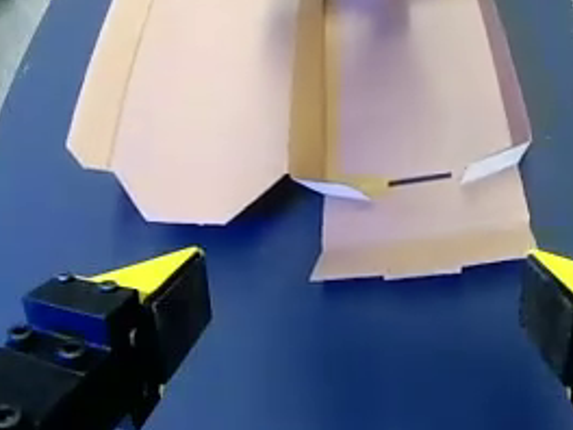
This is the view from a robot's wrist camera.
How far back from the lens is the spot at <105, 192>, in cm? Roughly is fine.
41 centimeters
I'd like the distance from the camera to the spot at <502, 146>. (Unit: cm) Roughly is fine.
28 centimeters
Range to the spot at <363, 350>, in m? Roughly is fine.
0.28 meters
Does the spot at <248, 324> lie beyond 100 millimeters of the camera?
Yes
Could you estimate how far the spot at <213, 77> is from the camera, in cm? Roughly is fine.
32 centimeters
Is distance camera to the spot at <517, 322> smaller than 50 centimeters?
Yes
